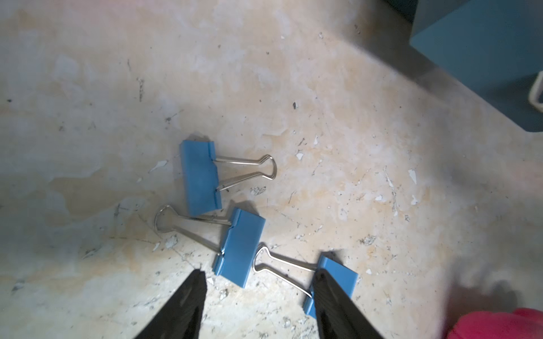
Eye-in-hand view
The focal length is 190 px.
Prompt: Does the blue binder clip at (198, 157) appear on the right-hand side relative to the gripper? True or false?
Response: false

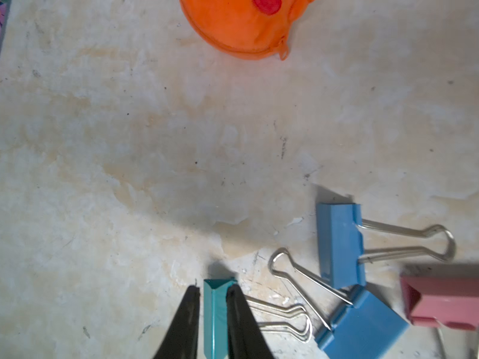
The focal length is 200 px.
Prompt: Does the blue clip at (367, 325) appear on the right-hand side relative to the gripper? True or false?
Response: true

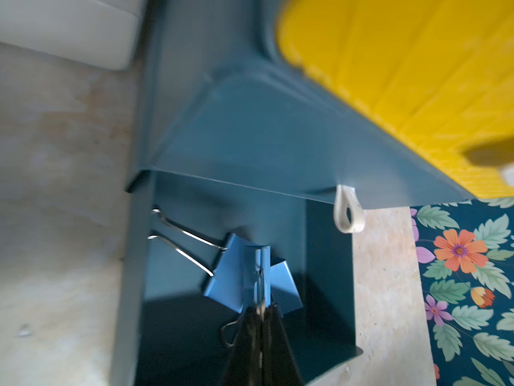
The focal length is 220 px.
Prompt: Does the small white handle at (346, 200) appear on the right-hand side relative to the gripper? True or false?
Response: true

